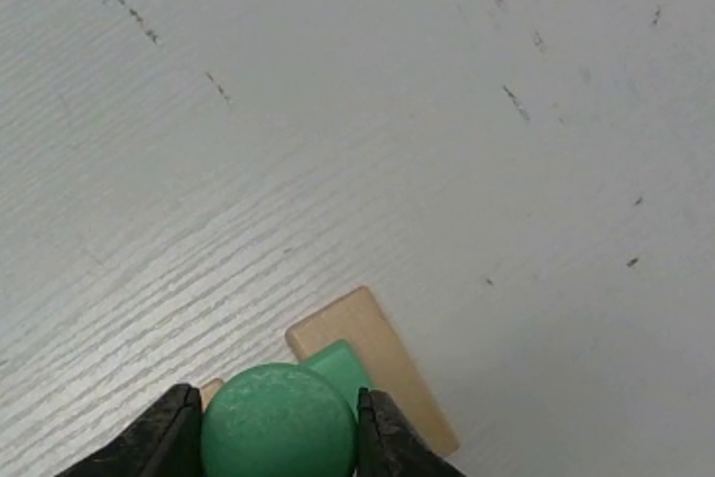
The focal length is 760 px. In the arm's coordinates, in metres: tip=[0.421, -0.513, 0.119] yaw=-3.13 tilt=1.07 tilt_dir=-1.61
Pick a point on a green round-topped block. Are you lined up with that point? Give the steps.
Green round-topped block: at (278, 445)
Spot straight below the gripper: (281, 407)
Error right in the picture ≈ -0.001 m
Error up in the picture ≈ -0.008 m
Picture right, in the arm's axes = (cos(yaw), sin(yaw)) = (cos(-3.13), sin(-3.13)) = (-1.000, -0.012)
Picture up, in the arm's axes = (-sin(yaw), cos(yaw)) = (0.012, -1.000)
Move = error right × picture right + error up × picture up = -0.001 × (-1.000, -0.012) + (-0.008) × (0.012, -1.000) = (0.001, 0.008) m
Target = tip + move = (0.421, -0.513) + (0.001, 0.008) = (0.422, -0.505) m
Distance to move = √(0.001² + 0.008²) = 0.008 m
Lined up (within 0.02 m)? 0.008 < 0.02, so yes
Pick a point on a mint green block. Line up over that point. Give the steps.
Mint green block: at (351, 373)
Spot straight below the gripper: (281, 407)
Error right in the picture ≈ 0.023 m
Error up in the picture ≈ 0.015 m
Picture right, in the arm's axes = (cos(yaw), sin(yaw)) = (cos(-3.13), sin(-3.13)) = (-1.000, -0.012)
Picture up, in the arm's axes = (-sin(yaw), cos(yaw)) = (0.012, -1.000)
Move = error right × picture right + error up × picture up = 0.023 × (-1.000, -0.012) + 0.015 × (0.012, -1.000) = (-0.023, -0.015) m
Target = tip + move = (0.421, -0.513) + (-0.023, -0.015) = (0.398, -0.528) m
Distance to move = √((-0.023)² + (-0.015)²) = 0.027 m
Lined up already (within 0.02 m)? 0.027 ≥ 0.02, so no
